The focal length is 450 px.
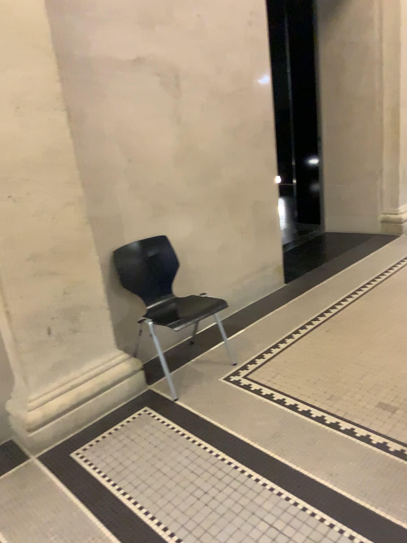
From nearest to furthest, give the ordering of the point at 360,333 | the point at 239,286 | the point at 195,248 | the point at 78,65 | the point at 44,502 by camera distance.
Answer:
the point at 44,502 → the point at 78,65 → the point at 360,333 → the point at 195,248 → the point at 239,286

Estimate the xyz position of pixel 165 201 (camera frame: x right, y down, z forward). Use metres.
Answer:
(-0.26, -0.45, 2.97)

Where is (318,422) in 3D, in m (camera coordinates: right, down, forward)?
(0.56, 0.75, 2.23)

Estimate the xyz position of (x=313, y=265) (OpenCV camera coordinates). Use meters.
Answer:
(1.09, -0.05, 4.47)

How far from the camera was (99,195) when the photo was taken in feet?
8.51

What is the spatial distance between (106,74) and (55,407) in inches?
72.0

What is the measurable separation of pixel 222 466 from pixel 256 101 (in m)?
2.59

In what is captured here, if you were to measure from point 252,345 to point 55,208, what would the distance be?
157 cm

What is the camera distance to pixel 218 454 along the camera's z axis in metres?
2.11

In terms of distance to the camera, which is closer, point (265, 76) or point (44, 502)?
point (44, 502)

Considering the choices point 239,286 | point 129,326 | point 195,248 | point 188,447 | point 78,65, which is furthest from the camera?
point 239,286

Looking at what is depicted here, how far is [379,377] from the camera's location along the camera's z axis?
2.52 meters

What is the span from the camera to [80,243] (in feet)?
7.79

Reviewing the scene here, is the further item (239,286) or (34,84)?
(239,286)

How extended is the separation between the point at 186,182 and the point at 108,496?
1960 millimetres

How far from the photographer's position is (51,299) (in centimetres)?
231

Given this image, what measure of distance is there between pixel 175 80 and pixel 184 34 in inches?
11.7

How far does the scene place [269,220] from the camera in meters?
3.76

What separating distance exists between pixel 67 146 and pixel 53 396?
1286mm

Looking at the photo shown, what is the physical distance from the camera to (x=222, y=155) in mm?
3268

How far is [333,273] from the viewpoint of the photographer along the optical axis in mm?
4109

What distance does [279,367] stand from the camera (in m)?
2.75

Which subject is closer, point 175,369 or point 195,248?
point 175,369
